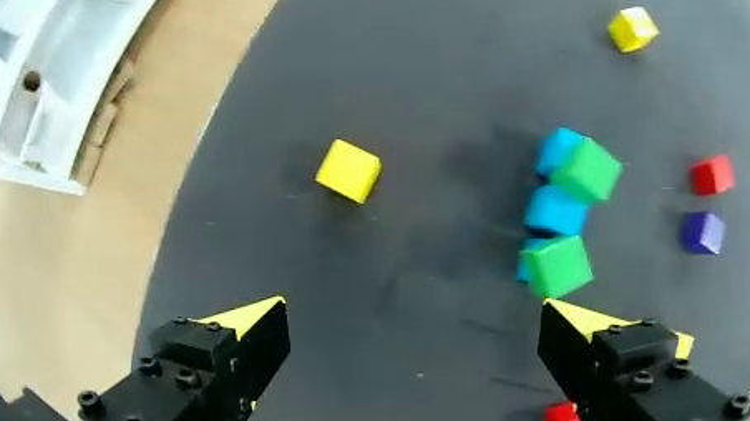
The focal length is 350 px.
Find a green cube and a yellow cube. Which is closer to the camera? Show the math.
Green cube: pixel (556, 267), depth ~ 18.3 cm
Yellow cube: pixel (350, 169), depth ~ 21.8 cm
Compare the depths: 18.3 < 21.8
Closer to the camera: green cube
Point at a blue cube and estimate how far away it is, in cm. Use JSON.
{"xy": [701, 227], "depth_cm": 22.3}
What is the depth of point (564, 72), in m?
0.267
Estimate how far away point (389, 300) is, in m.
0.234
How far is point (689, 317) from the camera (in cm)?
23.4
